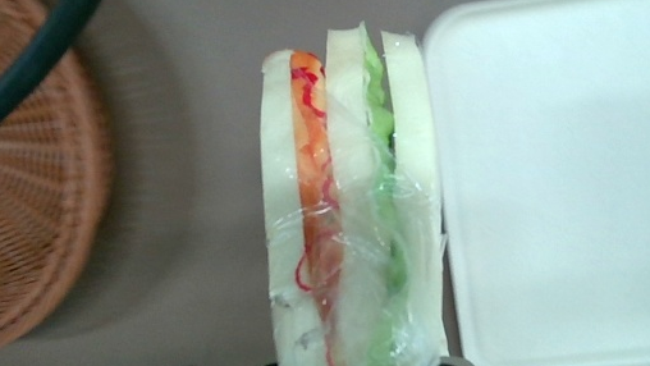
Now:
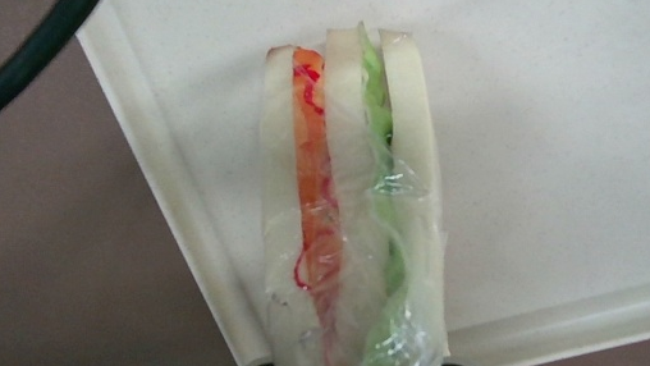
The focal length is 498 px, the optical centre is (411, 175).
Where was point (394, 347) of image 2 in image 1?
moved
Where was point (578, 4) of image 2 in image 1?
out of view
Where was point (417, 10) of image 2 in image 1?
[610, 162]
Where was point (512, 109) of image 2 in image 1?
out of view
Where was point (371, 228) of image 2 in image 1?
moved
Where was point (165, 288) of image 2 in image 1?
hidden
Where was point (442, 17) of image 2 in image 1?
[623, 168]
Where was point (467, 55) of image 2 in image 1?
[633, 190]
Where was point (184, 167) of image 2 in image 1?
[459, 226]
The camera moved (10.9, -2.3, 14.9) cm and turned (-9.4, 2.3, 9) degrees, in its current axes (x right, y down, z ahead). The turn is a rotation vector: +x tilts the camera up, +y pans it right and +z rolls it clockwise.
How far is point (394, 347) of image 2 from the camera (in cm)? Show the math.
Same point in image 1: it moved, so can't triangulate
Depth ≈ 10.4 cm
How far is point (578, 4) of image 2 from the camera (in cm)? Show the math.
Same point in image 1: out of view, so can't triangulate
Depth ≈ 17.5 cm
